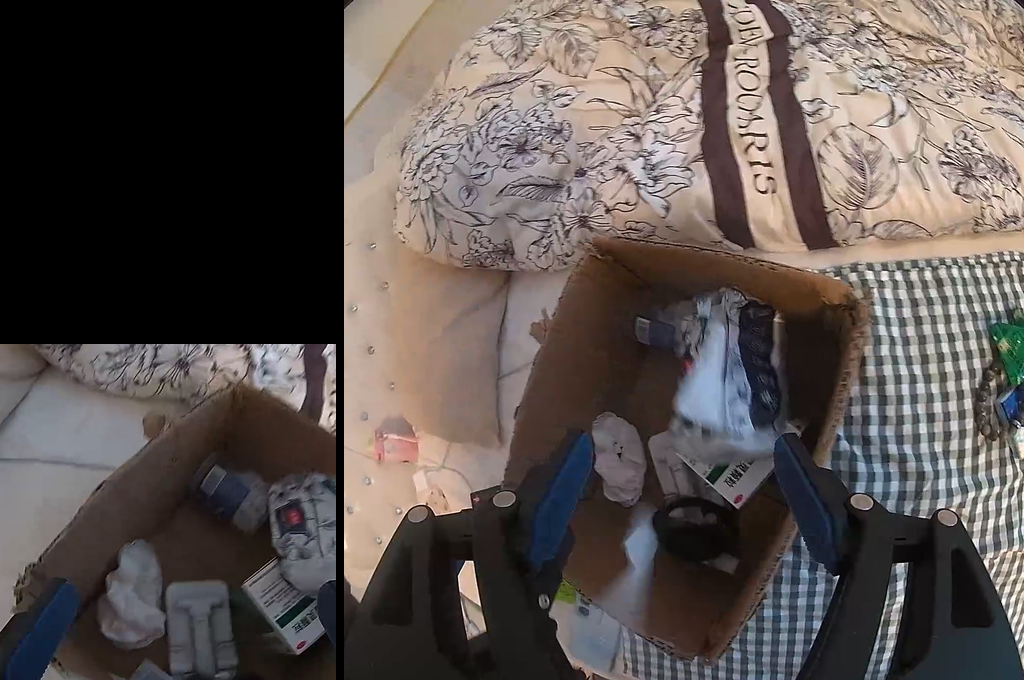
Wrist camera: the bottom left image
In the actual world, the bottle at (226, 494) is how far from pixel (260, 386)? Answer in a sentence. Taking depth into account, the bottle at (226, 494) and pixel (260, 386) are 0.127 m apart.
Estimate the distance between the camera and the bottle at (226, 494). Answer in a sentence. The camera sees the bottle at (226, 494) at a depth of 0.315 m.
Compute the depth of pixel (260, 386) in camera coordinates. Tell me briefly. The distance between the lens and pixel (260, 386) is 0.303 m.
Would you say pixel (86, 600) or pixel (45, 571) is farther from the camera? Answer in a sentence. Of the pair pixel (86, 600) and pixel (45, 571), the one farther out is pixel (86, 600).
